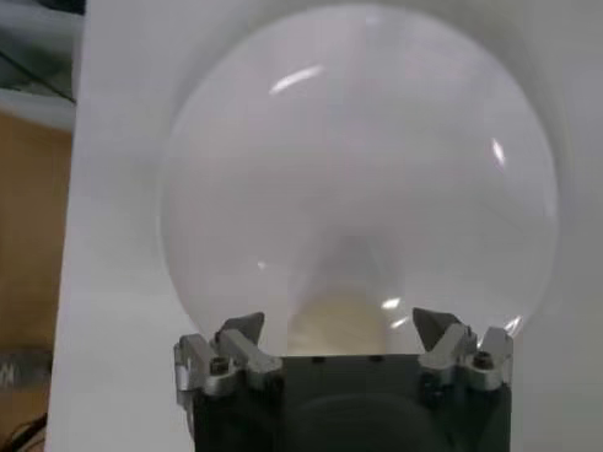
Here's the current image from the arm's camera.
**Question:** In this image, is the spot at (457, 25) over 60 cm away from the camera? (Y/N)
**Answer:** N

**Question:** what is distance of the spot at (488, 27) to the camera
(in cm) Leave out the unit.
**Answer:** 32.8

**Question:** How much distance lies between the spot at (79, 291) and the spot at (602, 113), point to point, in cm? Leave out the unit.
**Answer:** 46.9

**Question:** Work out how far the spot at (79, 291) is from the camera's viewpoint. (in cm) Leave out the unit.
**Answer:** 35.2

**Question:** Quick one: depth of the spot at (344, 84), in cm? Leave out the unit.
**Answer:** 32.4

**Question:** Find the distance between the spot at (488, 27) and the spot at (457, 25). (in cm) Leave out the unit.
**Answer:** 2.6

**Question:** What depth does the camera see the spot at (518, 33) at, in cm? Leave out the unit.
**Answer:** 32.6

